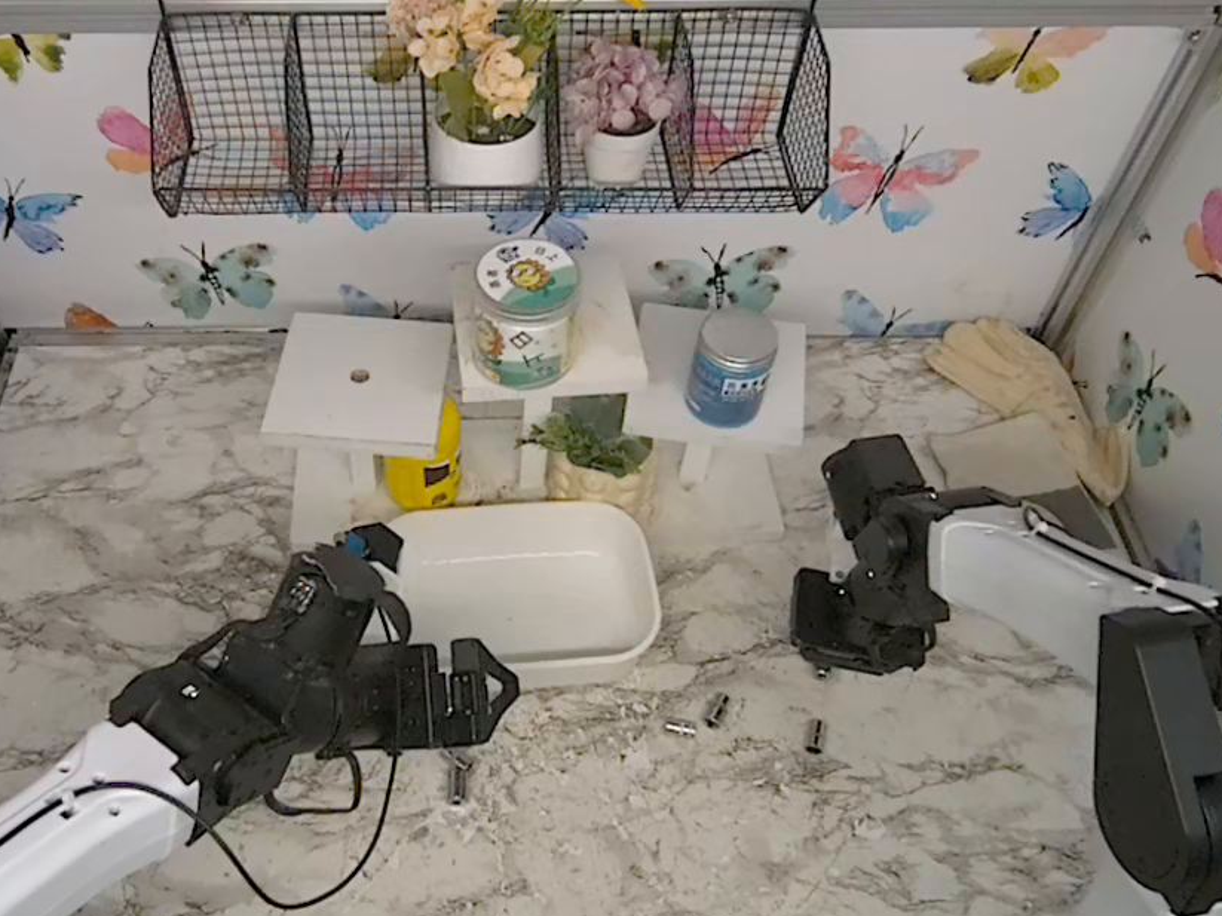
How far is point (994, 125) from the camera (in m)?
1.06
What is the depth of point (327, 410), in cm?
96.2
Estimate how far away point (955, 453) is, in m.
1.13
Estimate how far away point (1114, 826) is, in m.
0.53
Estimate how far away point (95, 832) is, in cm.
51.2
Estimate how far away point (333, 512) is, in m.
1.07
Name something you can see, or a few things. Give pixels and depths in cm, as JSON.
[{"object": "blue can", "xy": [735, 351], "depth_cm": 89.9}, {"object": "green lidded jar", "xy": [524, 290], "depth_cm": 83.0}, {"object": "white display stand", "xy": [370, 411], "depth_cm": 96.4}, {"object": "small succulent pot", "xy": [585, 466], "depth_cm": 99.6}, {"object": "beige flowers white pot", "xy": [484, 123], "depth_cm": 94.3}, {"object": "purple flowers white pot", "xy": [616, 97], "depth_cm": 91.2}]
